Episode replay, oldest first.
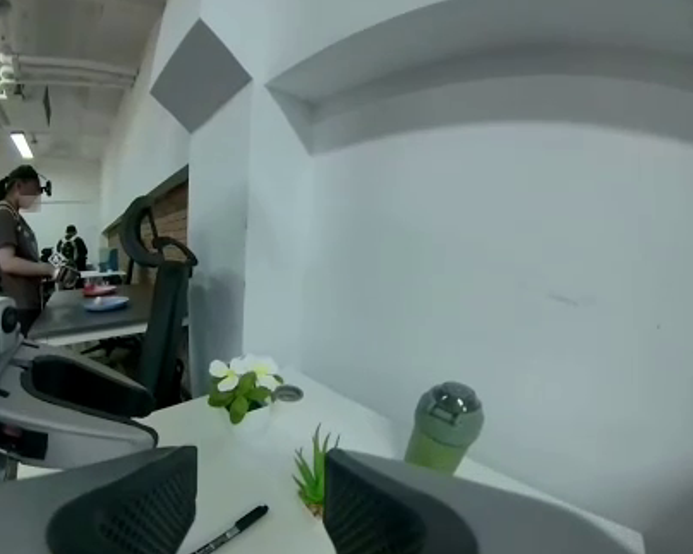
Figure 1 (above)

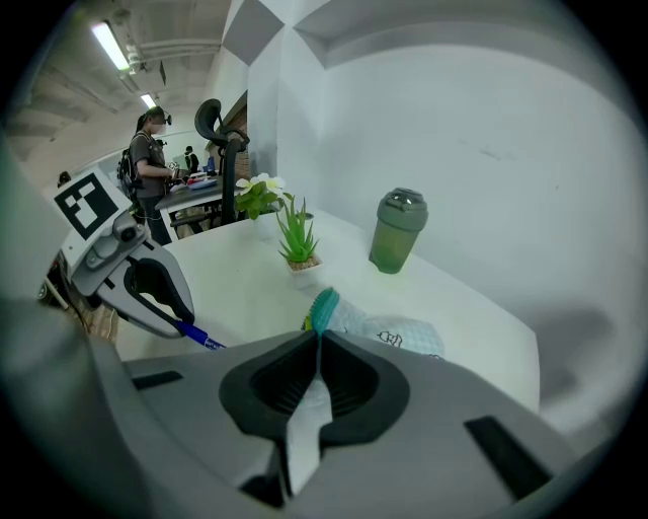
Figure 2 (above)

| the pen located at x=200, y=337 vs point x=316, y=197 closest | the pen located at x=200, y=337 |
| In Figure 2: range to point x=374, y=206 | 49.4 centimeters |
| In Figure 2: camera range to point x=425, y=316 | 21.5 centimeters |
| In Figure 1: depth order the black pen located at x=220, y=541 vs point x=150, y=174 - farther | point x=150, y=174 |
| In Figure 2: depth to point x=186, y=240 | 33.6 centimeters |
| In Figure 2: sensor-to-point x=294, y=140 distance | 49.7 centimeters |
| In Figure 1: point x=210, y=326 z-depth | 72.6 centimeters |
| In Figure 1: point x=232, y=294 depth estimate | 63.0 centimeters |
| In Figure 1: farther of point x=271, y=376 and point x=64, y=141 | point x=64, y=141 |
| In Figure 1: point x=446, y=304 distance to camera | 51.7 centimeters |
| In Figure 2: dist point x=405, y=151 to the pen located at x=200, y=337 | 56.7 centimeters |
